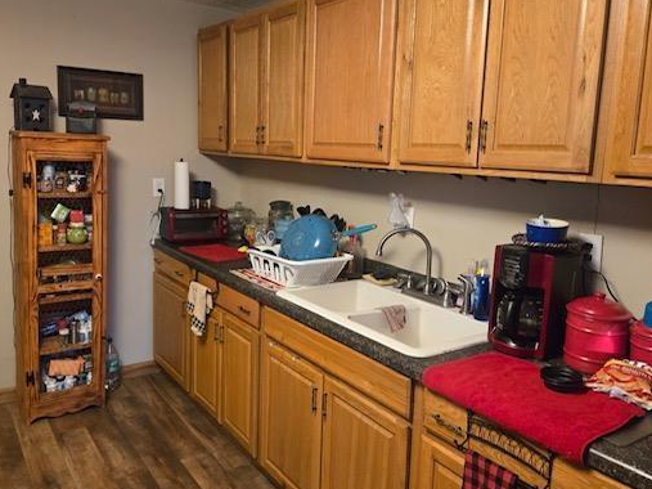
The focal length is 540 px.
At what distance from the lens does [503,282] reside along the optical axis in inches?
67.8

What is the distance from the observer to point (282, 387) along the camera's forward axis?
2238 millimetres

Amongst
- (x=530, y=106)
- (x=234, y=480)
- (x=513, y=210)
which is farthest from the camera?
(x=234, y=480)

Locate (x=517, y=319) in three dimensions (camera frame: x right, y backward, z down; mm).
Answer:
(593, -1710, 232)

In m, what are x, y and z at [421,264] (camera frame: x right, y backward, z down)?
(0.43, -2.49, 0.09)

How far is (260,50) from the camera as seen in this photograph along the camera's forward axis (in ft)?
9.17

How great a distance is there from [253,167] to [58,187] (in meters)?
1.29

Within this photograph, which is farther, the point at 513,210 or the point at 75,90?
the point at 75,90

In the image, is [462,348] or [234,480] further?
[234,480]

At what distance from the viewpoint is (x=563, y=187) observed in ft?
6.22

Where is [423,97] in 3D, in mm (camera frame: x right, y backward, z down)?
(353, -1943, -535)

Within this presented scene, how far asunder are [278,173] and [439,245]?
139cm

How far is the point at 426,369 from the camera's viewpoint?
5.18 feet

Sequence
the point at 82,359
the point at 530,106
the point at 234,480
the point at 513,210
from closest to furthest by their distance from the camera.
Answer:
the point at 530,106 < the point at 513,210 < the point at 234,480 < the point at 82,359

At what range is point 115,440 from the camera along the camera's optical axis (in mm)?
2760

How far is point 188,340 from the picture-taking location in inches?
119

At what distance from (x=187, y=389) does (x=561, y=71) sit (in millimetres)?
2523

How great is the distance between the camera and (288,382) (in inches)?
86.3

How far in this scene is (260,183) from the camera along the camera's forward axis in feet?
11.8

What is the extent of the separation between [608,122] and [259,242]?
1.80 metres

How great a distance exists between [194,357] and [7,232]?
1.29 meters

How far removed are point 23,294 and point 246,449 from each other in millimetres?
1400

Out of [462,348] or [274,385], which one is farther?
[274,385]
